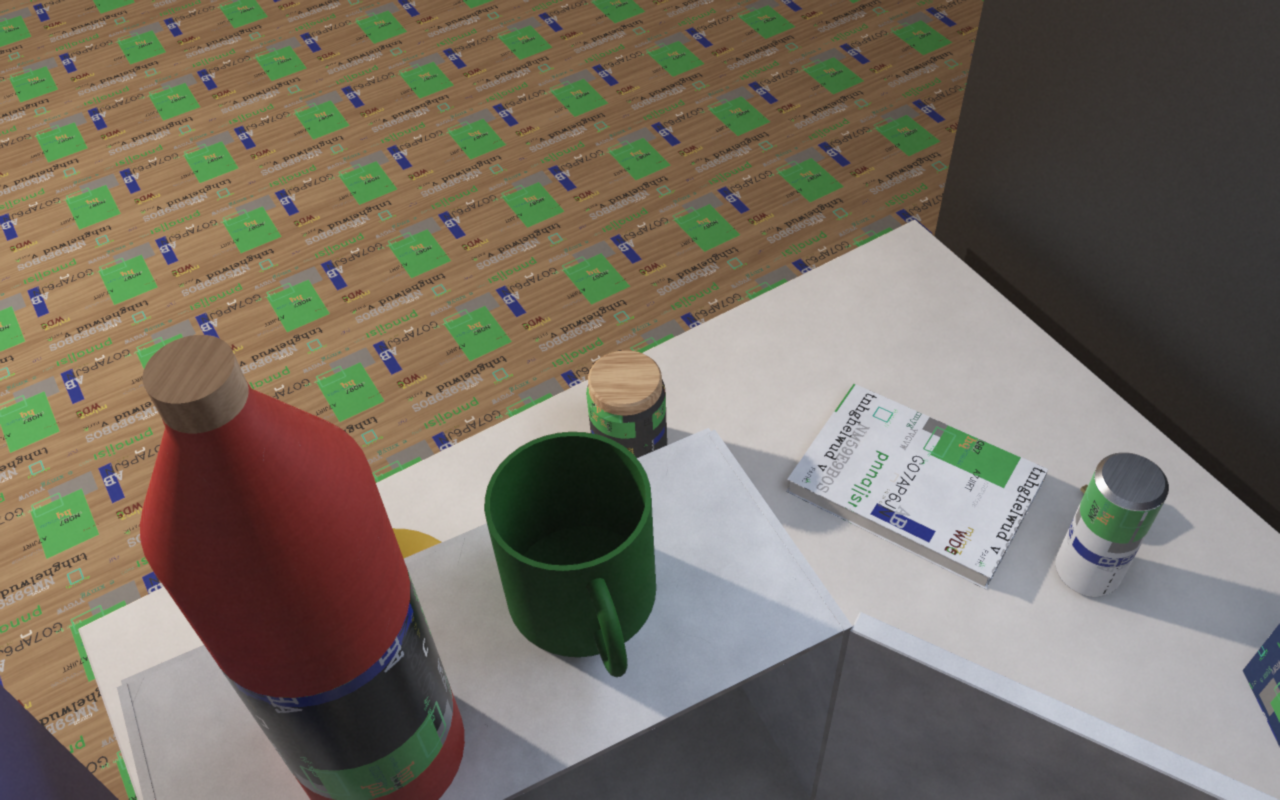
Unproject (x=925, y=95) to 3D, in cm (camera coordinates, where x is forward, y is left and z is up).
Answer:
(251.8, -60.9, 64.9)

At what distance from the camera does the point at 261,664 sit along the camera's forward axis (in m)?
0.461

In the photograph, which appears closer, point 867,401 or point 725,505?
point 725,505

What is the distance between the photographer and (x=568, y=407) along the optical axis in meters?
1.114

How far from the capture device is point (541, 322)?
7.028ft

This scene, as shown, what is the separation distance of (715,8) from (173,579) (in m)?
2.547

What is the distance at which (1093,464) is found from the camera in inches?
41.33

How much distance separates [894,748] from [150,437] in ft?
5.300

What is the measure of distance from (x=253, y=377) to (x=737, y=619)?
160.2cm

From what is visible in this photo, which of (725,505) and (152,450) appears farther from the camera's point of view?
(152,450)

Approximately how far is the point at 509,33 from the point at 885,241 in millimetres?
1723

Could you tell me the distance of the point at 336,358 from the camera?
2.106 m

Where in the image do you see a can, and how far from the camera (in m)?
(1111, 523), 0.886 m

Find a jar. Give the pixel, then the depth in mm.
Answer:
(628,401), 984 mm

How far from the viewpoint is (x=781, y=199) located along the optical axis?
7.635 feet

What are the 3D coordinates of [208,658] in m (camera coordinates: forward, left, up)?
(0.669, 0.244, -0.146)

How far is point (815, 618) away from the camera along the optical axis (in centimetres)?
67.1

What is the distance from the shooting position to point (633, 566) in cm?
61.5

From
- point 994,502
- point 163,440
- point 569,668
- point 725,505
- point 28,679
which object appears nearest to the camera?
point 163,440
